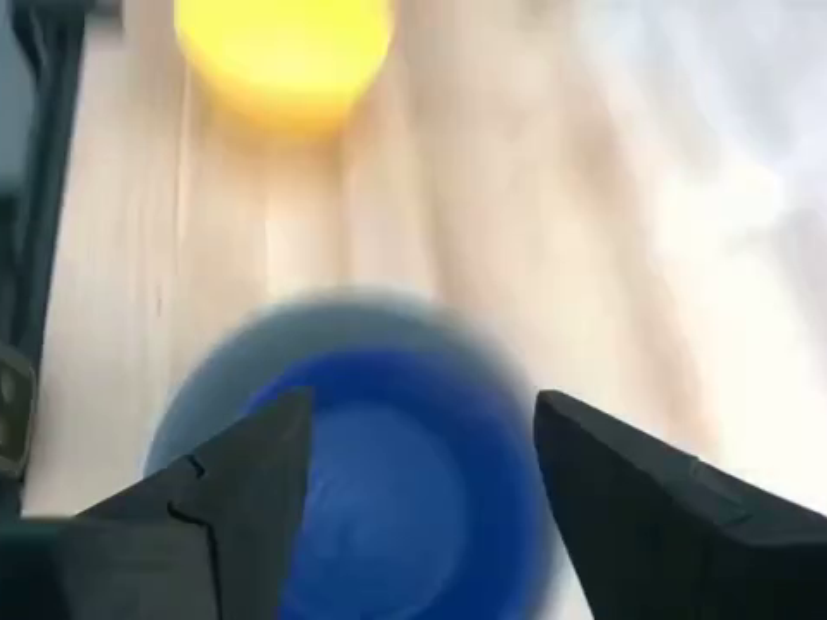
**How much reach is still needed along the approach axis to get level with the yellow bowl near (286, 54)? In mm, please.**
Something like 258 millimeters.

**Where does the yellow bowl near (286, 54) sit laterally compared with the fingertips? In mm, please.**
Looks like 68 millimeters left.

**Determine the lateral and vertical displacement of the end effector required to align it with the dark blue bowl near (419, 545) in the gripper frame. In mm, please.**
It's 4 millimeters right and 116 millimeters down.

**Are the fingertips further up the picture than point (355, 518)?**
Yes.

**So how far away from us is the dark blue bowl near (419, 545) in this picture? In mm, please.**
Roughly 231 millimeters.

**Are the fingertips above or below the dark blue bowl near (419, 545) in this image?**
The fingertips appear above the dark blue bowl near (419, 545) in the image.

